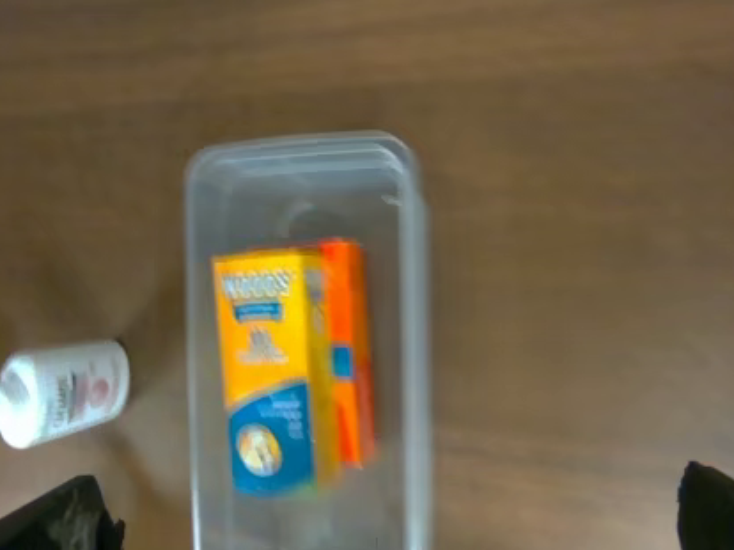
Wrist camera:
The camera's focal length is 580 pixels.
### Give me the side offset to the orange box @ (344, 288), measured from the fingertips. Answer in a sentence.
The arm's lateral step to align the jaws with the orange box @ (344, 288) is 0.7 inches to the left.

### remaining TCP advance to the orange box @ (344, 288)? Answer in a sentence.
Along the gripper's pointing direction, the orange box @ (344, 288) lies ahead of the fingertips by 10.3 inches.

